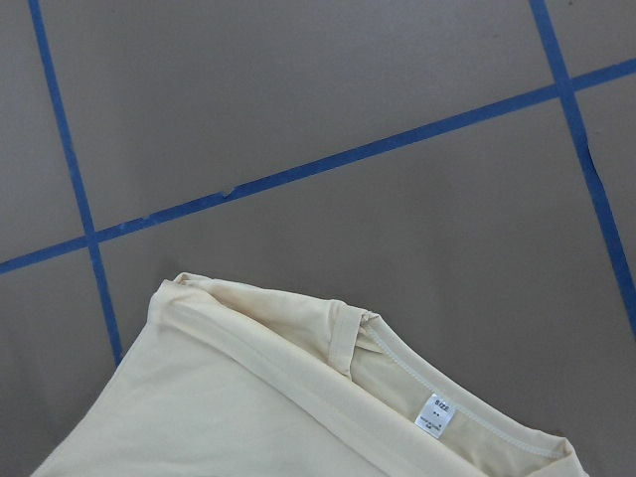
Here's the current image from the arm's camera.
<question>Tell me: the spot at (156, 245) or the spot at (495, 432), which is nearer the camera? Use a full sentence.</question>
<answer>Checking the spot at (156, 245) against the spot at (495, 432), the one with less depth is the spot at (495, 432).</answer>
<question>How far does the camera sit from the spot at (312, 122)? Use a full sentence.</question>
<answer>Seen from the camera, the spot at (312, 122) lies at a depth of 363mm.</answer>
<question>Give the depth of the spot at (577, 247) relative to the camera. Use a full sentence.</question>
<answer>The camera is separated from the spot at (577, 247) by 323mm.</answer>
